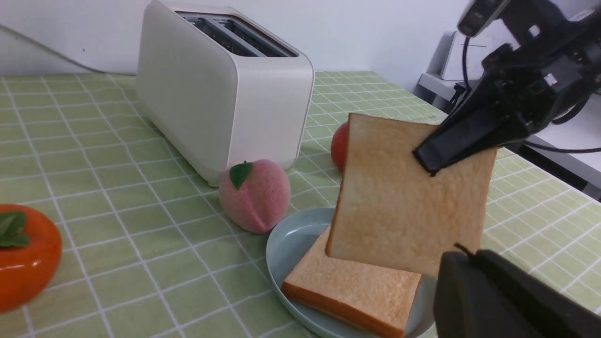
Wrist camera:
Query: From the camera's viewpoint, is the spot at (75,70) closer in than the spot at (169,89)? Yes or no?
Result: no
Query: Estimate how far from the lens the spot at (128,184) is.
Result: approx. 48.4 cm
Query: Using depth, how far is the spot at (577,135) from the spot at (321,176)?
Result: approx. 86.4 cm
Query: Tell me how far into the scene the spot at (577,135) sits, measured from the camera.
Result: approx. 111.7 cm
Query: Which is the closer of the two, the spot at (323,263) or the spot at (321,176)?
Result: the spot at (323,263)
